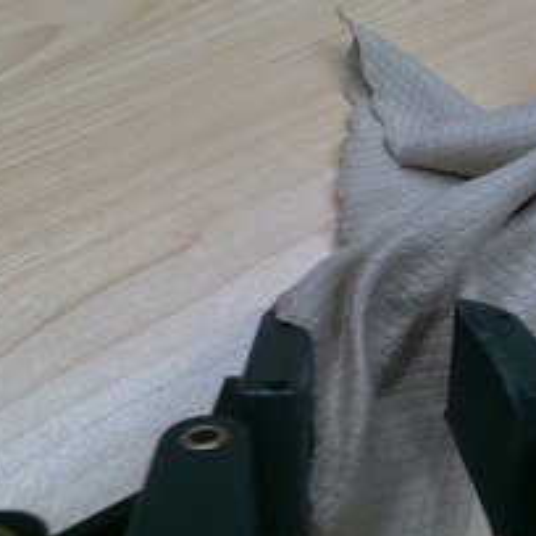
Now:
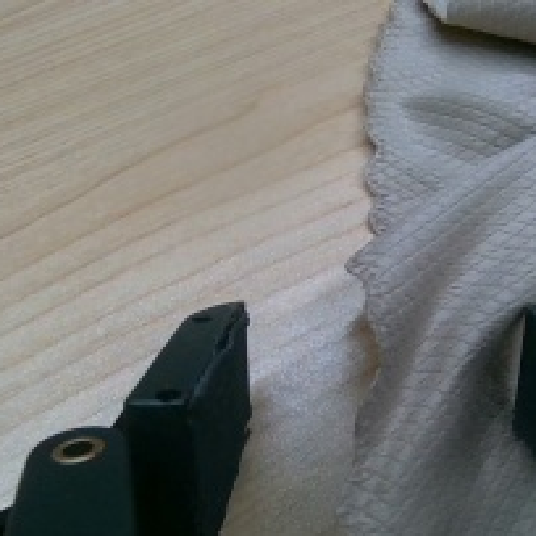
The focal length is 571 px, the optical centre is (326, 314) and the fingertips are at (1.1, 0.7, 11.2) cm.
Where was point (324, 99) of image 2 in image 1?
[269, 231]
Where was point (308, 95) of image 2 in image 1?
[255, 224]
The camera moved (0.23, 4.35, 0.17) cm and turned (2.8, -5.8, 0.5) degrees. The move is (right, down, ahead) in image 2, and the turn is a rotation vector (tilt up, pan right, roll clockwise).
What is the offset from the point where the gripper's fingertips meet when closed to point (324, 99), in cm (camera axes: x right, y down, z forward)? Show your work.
Same point in image 1: (269, 231)
Lens distortion: small
Corrected for the turn = (269, 231) rotated by (-2.8, 5.8, -0.5) degrees = (327, 260)
Parallax in y = 260 - 99 = 161 px
Pixels from centre = 260 - 314 = -54 px
Depth = (focal length · move down - pixels from centre · move ahead) / parallax = (571 · 4.35 - (-54) · 0.17) / 161 = (2483.85 - (-9.18)) / 161 = 2493.03 / 161 = 15.5 cm
Right of the camera = (x - centre x) · depth / focal length = (324 - 326) · 15.5 / 571 = -0.1 cm
Down from the camera = (y - centre y) · depth / focal length = (99 - 314) · 15.5 / 571 = -5.8 cm
Offset = (right, down, depth) - fingertips = (-0.1, -5.8, 15.5) - (1.1, 0.7, 11.2) = (-1.2, -6.5, 4.3) cm
Would the fingertips close on that exact spot? no
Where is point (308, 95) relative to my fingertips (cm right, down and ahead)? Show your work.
Same point in image 1: (255, 224)
Lens distortion: small
Corrected for the turn = (255, 224) rotated by (-2.8, 5.8, -0.5) degrees = (313, 253)
Parallax in y = 253 - 95 = 158 px
Pixels from centre = 253 - 314 = -61 px
Depth = (focal length · move down - pixels from centre · move ahead) / parallax = (571 · 4.35 - (-61) · 0.17) / 158 = (2483.85 - (-10.37)) / 158 = 2494.22 / 158 = 15.8 cm
Right of the camera = (x - centre x) · depth / focal length = (308 - 326) · 15.8 / 571 = -0.5 cm
Down from the camera = (y - centre y) · depth / focal length = (95 - 314) · 15.8 / 571 = -6.1 cm
Offset = (right, down, depth) - fingertips = (-0.5, -6.1, 15.8) - (1.1, 0.7, 11.2) = (-1.6, -6.8, 4.6) cm
Would the fingertips close on that exact spot? no
